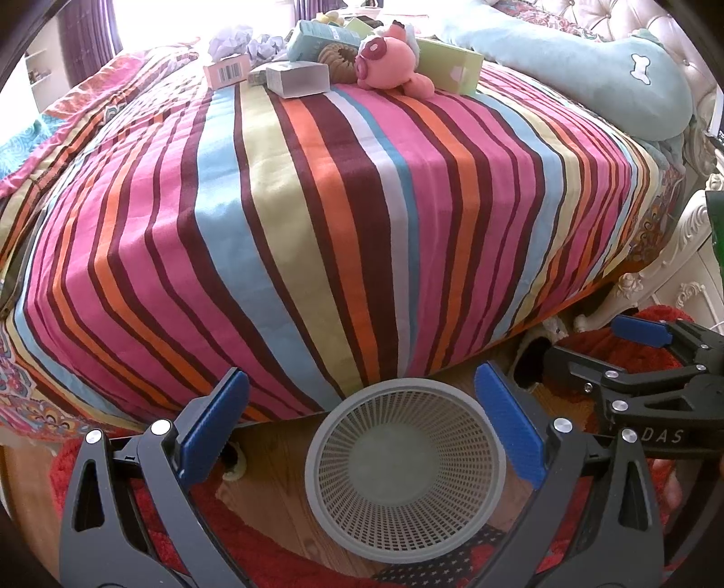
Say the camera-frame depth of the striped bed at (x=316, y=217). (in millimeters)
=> 160 mm
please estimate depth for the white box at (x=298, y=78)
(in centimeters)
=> 19.1 cm
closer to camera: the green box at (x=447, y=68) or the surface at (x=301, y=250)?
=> the surface at (x=301, y=250)
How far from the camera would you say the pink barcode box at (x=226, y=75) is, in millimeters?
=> 265 mm
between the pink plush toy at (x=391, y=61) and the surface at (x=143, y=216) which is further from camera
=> the pink plush toy at (x=391, y=61)
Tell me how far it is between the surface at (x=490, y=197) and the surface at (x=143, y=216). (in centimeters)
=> 25.1 cm
